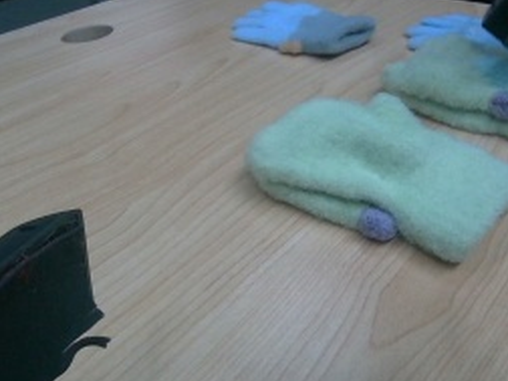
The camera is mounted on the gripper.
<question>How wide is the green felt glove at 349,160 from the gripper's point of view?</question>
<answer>I'd say 0.103 metres.</answer>
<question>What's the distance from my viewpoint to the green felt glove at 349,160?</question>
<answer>About 0.193 metres from the camera.</answer>
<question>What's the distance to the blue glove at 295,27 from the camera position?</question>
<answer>That's 0.358 metres.</answer>
